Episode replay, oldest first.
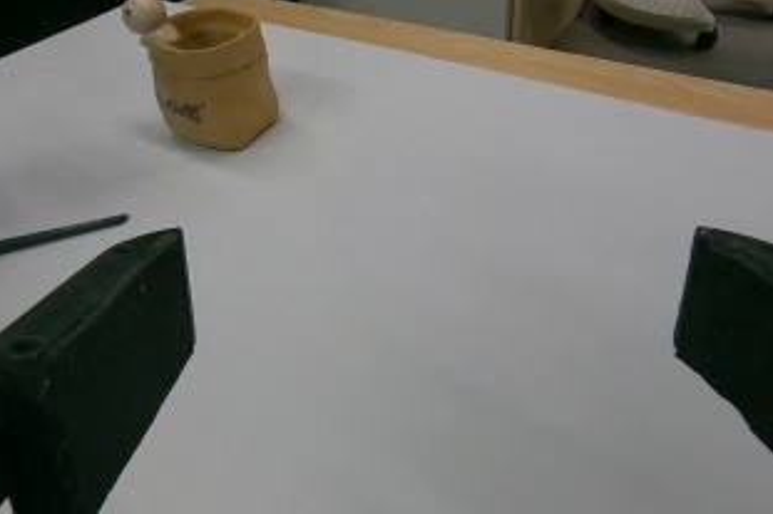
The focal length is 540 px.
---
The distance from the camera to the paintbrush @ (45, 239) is 321 mm.
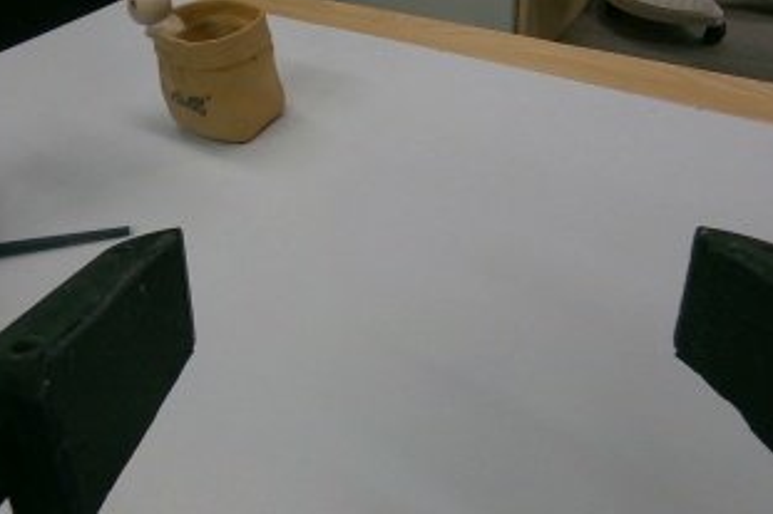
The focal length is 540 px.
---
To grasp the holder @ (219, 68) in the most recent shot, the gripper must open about 77 mm.
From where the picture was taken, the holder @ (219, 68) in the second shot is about 338 mm away.
